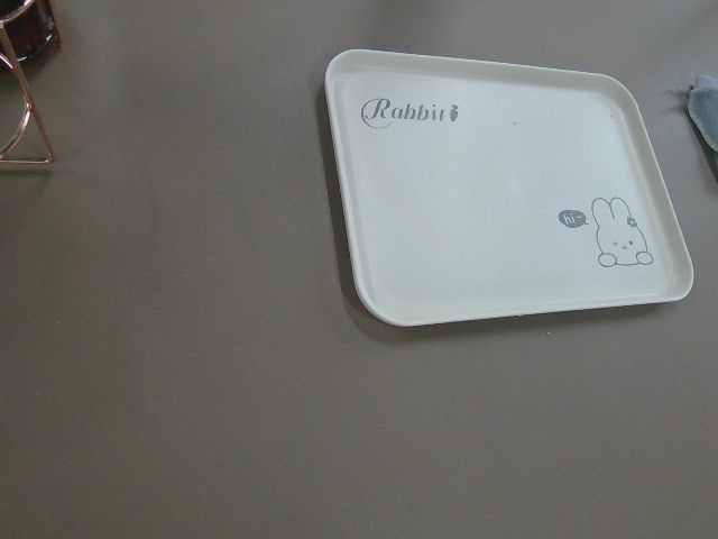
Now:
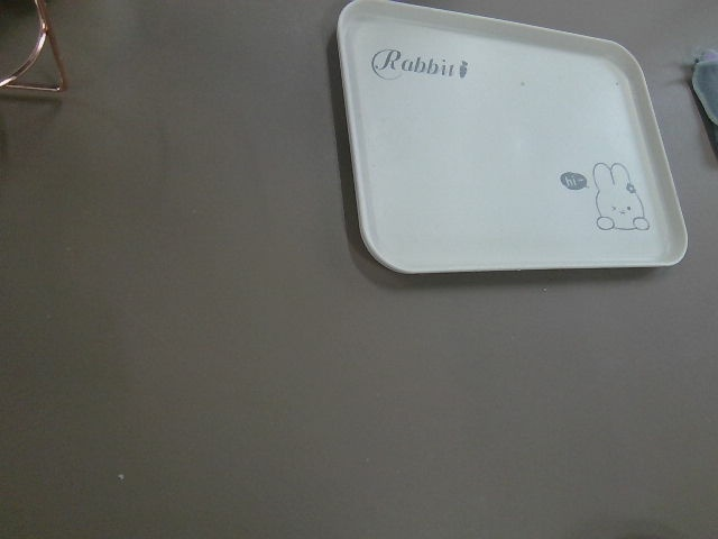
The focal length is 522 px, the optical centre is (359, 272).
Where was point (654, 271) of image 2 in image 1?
[661, 306]
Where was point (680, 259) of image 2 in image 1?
[687, 293]
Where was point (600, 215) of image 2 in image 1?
[601, 251]
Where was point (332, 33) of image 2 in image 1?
[320, 86]
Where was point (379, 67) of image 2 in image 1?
[369, 117]
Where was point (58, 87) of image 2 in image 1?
[47, 159]
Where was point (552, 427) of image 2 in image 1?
[563, 478]
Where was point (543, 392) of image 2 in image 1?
[552, 441]
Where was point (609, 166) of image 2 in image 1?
[608, 201]
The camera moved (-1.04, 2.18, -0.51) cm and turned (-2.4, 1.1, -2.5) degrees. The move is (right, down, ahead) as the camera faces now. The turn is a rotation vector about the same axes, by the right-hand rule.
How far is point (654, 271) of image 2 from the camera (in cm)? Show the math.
In image 1: (661, 306)
Lens distortion: small
Corrected for the turn = (661, 306) rotated by (2.4, -1.1, 2.5) degrees = (646, 297)
Disparity in y = 297 - 271 = 26 px
Pixels from centre = 297 - 272 = 25 px
Depth = (focal length * move down - pixels from centre * move ahead) / disparity = (522 * 2.18 - 25 * (-0.51)) / 26 = (1137.96 - (-12.75)) / 26 = 1150.71 / 26 = 44.3 cm
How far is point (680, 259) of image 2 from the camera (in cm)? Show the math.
In image 1: (687, 293)
Lens distortion: small
Corrected for the turn = (687, 293) rotated by (2.4, -1.1, 2.5) degrees = (672, 285)
Disparity in y = 285 - 259 = 26 px
Pixels from centre = 285 - 272 = 13 px
Depth = (focal length * move down - pixels from centre * move ahead) / disparity = (522 * 2.18 - 13 * (-0.51)) / 26 = (1137.96 - (-6.63)) / 26 = 1144.59 / 26 = 44.0 cm
